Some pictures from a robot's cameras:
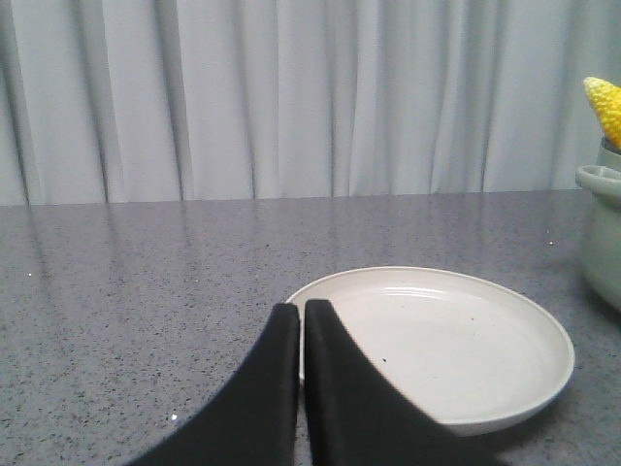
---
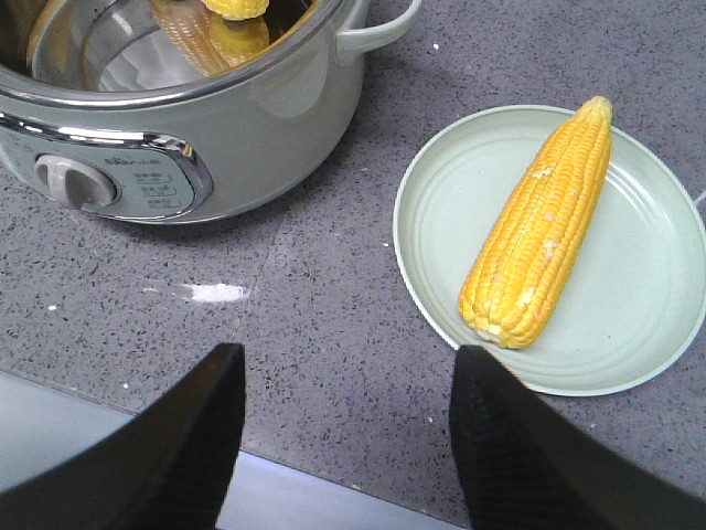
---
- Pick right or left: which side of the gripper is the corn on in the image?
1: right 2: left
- 1
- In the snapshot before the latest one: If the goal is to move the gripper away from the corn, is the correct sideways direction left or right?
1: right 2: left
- 2
